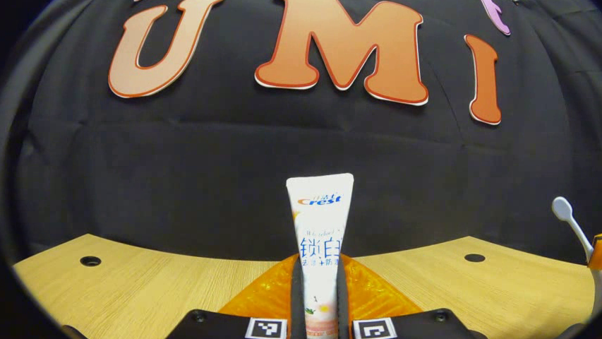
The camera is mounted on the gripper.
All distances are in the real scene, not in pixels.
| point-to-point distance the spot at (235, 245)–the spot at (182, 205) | 0.151 meters |
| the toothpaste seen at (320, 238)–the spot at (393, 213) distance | 0.435 meters |
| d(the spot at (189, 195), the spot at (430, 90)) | 0.617 meters |
